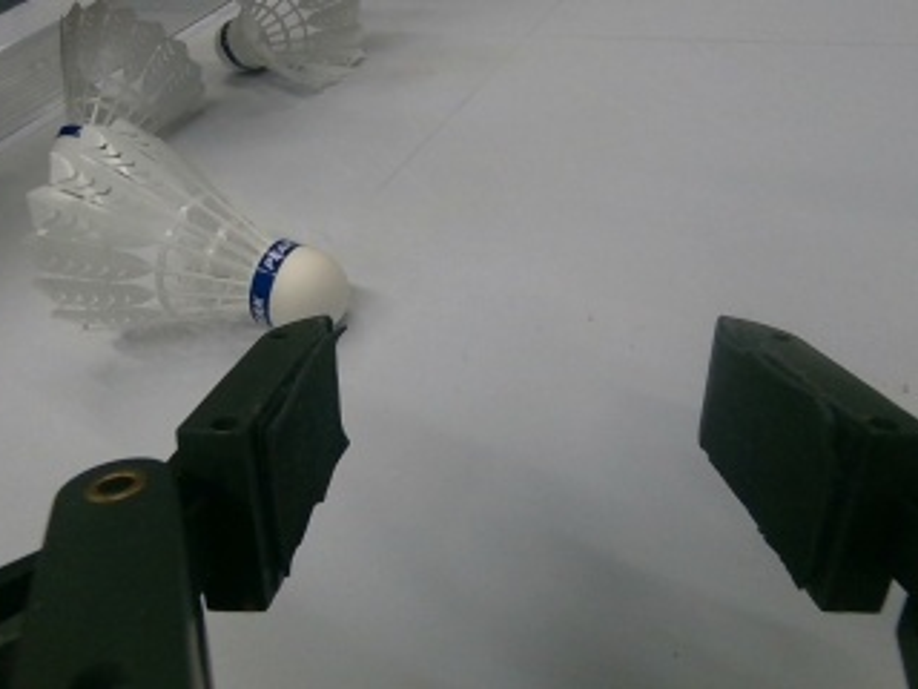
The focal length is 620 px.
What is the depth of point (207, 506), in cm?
7.0
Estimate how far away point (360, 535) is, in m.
0.139
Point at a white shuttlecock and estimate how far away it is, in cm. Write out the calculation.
Position in the image: (288, 35)
Edges: (216, 44), (360, 44)
Apparent size = 360 - 216 = 144 px
Real size ≈ 7.4 cm
Distance from the camera = focal length × real size / apparent size = 620 × 7.4 / 144 = 31.9 cm
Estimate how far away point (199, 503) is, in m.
0.069
